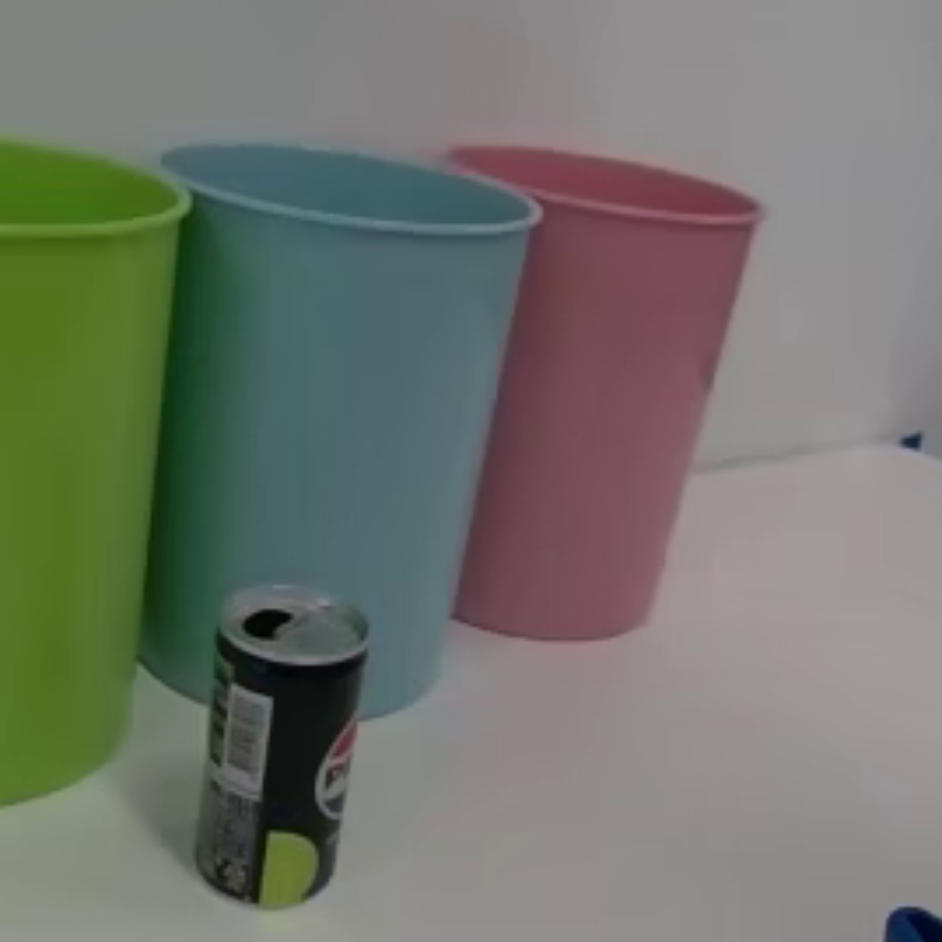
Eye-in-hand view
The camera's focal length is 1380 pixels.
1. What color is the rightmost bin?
Pink
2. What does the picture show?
An opened drink can stands on a white surface in front of three colored plastic bins, with bits of blue at the right edge.
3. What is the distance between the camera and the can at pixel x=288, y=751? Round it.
About 46cm
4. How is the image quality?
The image is rather dim and slightly blurry.
